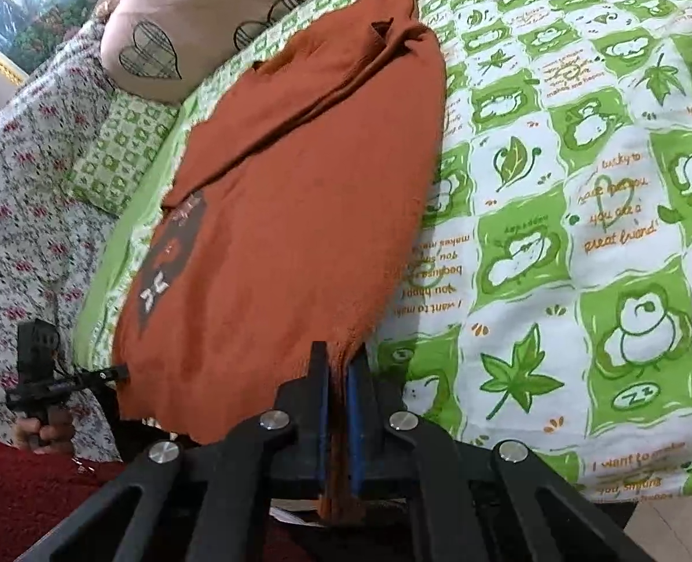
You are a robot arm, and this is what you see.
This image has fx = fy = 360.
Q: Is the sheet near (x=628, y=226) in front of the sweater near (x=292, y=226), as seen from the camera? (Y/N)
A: Y
